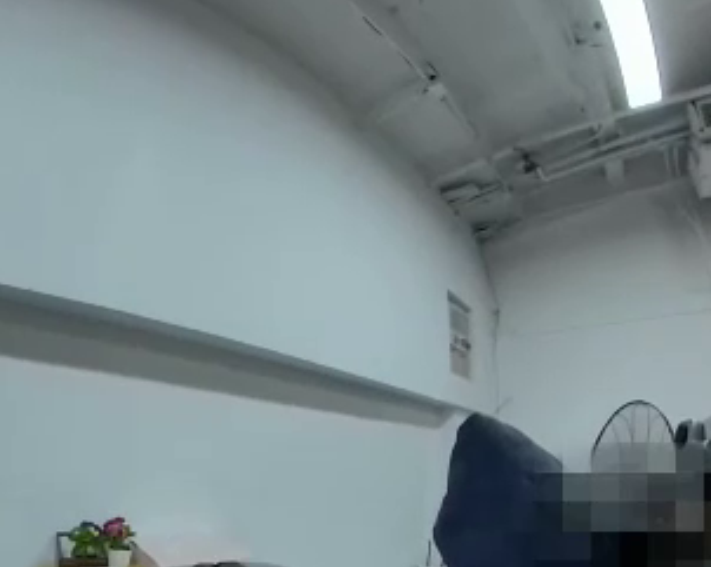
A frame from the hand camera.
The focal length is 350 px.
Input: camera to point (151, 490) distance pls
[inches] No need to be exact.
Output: 32 in
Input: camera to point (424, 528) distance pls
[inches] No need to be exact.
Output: 80 in
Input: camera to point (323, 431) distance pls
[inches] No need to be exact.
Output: 59 in
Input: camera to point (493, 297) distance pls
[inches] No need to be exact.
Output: 130 in
